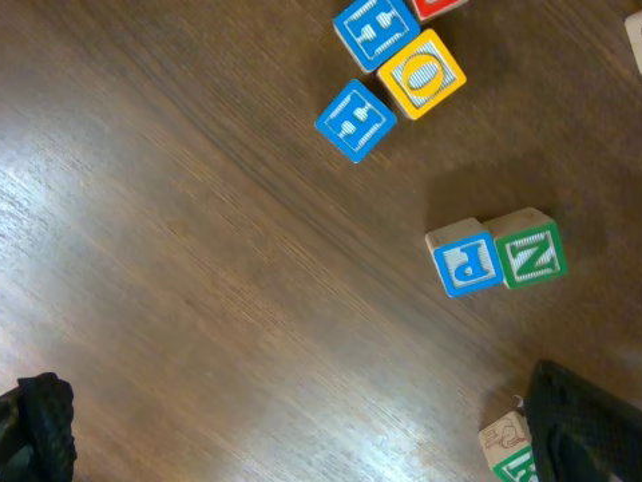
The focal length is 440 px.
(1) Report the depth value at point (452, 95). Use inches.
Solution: 9.4 in.
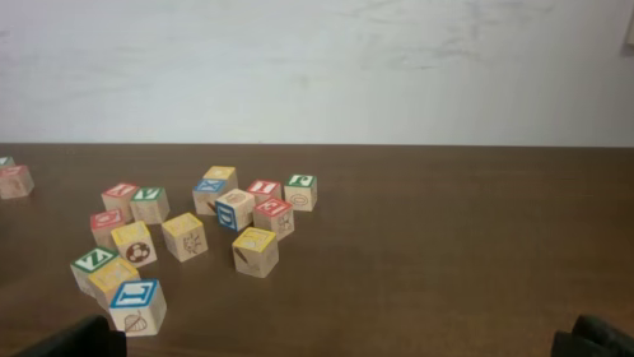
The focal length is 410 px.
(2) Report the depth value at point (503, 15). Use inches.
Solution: 20.9 in.
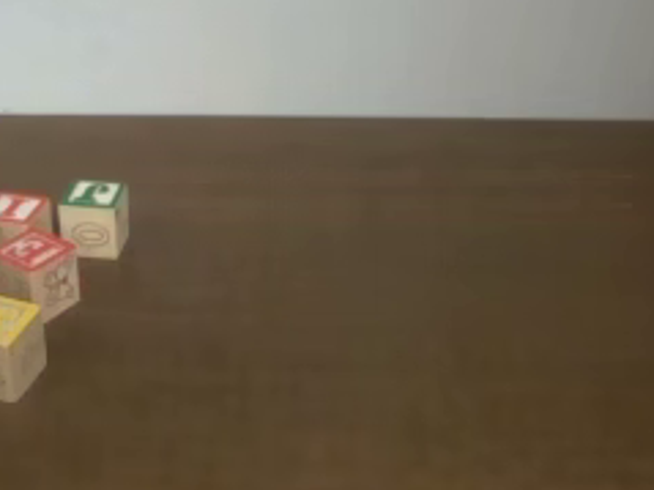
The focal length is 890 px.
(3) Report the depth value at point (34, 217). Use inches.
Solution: 16.7 in.
